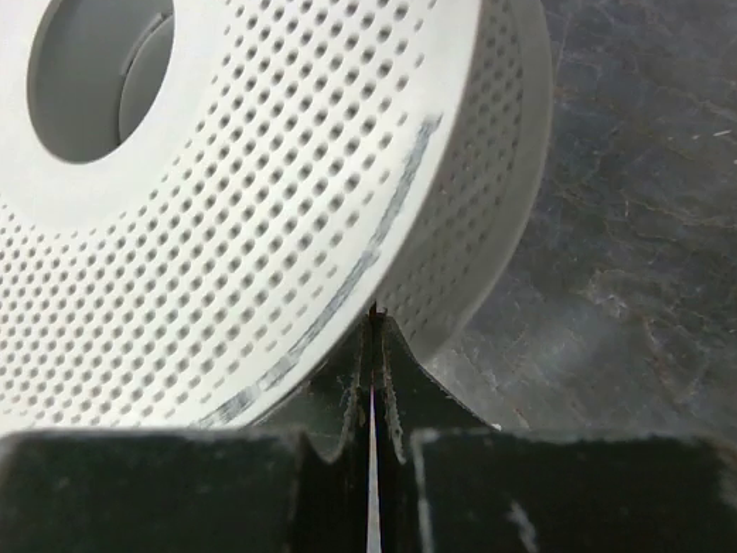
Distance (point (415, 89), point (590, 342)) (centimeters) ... 25.8
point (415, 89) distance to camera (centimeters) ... 9.2
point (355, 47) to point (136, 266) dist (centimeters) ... 6.5
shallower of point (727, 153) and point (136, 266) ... point (136, 266)
